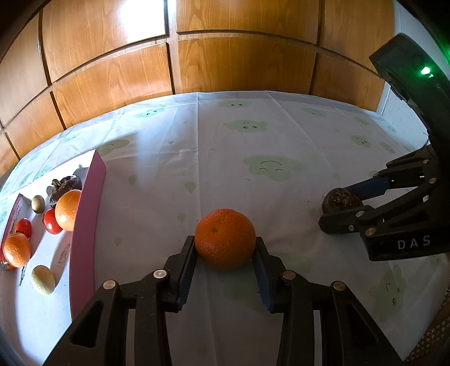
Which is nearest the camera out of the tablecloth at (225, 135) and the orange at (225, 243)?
orange
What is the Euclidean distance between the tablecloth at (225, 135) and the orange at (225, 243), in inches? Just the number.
6.7
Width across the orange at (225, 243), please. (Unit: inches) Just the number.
1.5
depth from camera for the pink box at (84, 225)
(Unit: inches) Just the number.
4.1
